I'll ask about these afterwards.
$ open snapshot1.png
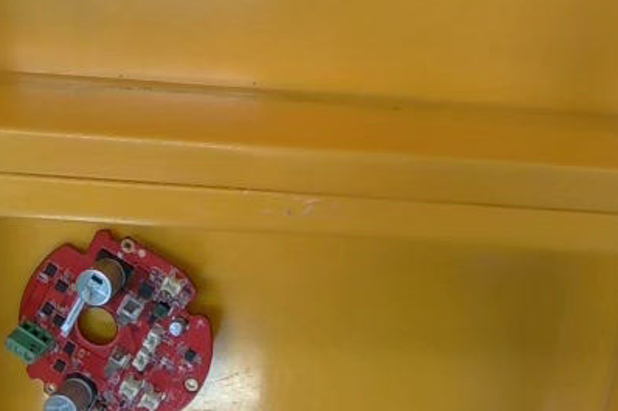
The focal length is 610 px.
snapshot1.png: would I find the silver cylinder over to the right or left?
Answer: Left.
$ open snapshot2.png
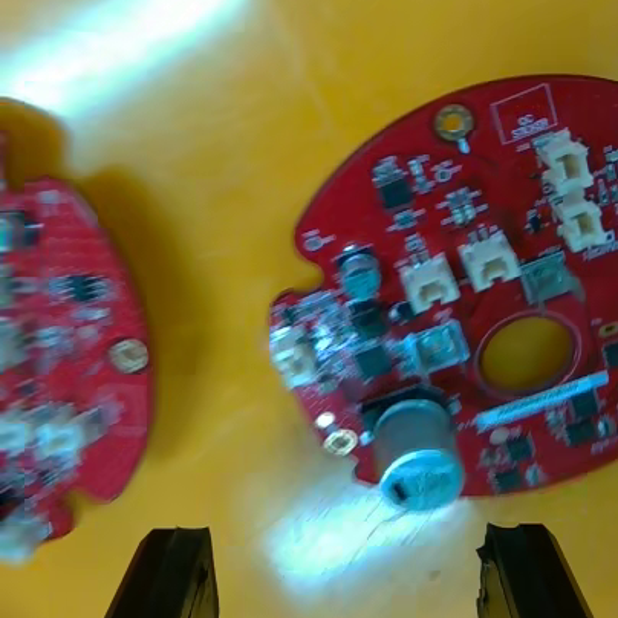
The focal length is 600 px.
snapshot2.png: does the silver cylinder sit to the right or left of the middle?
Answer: Right.
